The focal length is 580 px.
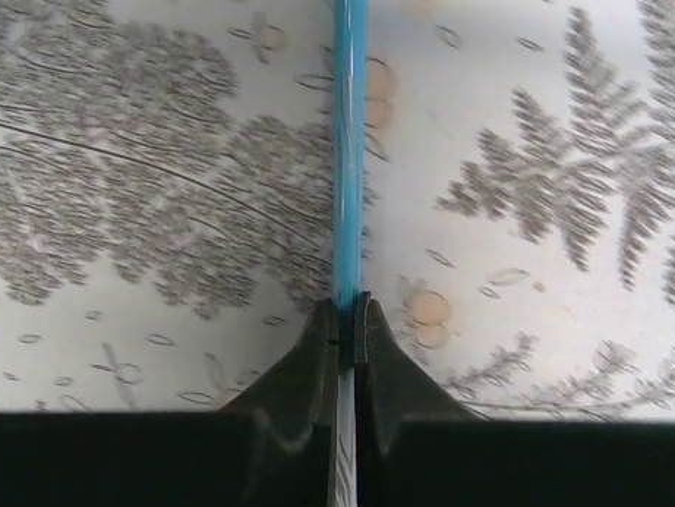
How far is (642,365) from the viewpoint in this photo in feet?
0.493

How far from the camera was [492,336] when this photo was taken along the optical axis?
15.1 centimetres

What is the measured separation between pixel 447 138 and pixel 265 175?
0.148 feet

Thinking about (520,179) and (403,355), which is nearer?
(403,355)

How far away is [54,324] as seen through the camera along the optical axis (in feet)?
0.532

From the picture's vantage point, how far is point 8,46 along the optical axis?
0.455ft

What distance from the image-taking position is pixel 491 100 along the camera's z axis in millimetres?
132

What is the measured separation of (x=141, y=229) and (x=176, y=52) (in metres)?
0.046

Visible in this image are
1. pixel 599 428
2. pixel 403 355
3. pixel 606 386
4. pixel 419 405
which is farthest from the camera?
pixel 606 386

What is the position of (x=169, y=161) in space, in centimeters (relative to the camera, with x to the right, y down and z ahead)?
(-4.2, -2.3, 14.4)

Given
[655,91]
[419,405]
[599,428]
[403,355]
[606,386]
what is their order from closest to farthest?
[599,428]
[419,405]
[403,355]
[655,91]
[606,386]

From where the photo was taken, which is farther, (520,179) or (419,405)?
(520,179)

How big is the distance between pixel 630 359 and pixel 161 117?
136mm

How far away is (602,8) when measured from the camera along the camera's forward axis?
124 millimetres

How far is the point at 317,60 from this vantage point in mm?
133

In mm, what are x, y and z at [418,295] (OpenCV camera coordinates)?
(21, 11, 150)

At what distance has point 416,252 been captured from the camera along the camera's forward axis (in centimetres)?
14.6

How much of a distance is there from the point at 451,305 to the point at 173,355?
7.8 centimetres

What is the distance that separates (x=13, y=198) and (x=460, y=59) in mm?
118

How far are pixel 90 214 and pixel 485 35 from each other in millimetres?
108

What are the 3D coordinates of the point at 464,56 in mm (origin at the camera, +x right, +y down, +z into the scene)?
(29, -45, 130)

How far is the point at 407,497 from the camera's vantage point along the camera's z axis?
3.4 centimetres

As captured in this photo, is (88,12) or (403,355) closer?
(403,355)
